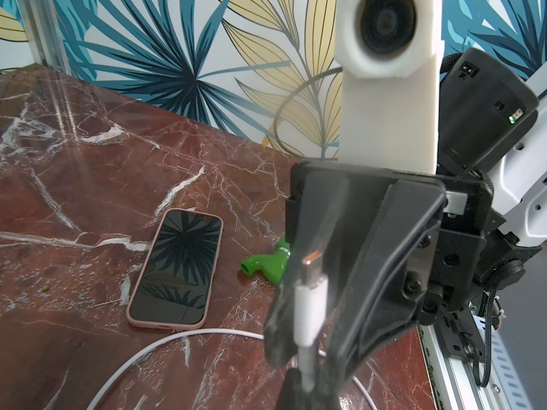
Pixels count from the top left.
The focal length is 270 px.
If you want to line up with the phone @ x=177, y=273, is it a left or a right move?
left

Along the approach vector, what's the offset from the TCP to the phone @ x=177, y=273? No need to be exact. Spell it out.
eighteen centimetres

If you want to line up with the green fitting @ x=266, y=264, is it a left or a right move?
left

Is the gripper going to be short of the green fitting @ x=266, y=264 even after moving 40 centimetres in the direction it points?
no

